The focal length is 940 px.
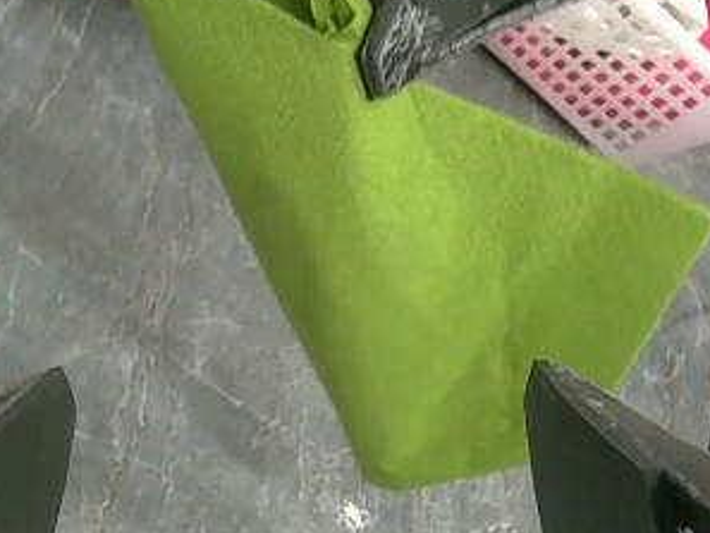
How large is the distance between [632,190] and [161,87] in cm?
23.6

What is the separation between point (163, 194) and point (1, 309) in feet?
0.294

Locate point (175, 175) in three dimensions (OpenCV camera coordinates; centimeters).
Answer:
(-7.6, -3.8, 39.1)

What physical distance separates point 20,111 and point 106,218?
0.181 ft

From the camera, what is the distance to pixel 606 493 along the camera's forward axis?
112 millimetres

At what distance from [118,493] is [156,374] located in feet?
0.158

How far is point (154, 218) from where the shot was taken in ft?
1.226

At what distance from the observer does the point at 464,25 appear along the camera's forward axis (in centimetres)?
22.3

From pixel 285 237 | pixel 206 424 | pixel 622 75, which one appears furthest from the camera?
pixel 622 75

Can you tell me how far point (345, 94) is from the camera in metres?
0.211

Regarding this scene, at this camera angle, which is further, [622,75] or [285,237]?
[622,75]

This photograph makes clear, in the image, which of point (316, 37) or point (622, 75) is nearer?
point (316, 37)

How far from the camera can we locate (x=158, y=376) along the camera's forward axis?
34.0 centimetres

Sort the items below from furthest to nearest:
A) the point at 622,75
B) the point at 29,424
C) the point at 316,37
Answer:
the point at 622,75 > the point at 316,37 > the point at 29,424

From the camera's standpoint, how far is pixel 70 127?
0.373 m

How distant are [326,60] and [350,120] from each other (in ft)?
0.049

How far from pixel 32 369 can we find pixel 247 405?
0.082m

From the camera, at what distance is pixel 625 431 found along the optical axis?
113 mm

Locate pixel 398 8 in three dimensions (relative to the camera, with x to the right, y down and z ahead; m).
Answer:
(0.009, -0.057, 0.208)

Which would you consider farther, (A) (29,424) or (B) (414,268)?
(B) (414,268)

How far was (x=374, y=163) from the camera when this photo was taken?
0.720ft

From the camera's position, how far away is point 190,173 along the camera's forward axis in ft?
1.300

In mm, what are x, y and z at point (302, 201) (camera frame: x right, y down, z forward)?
(-13, -15, 223)
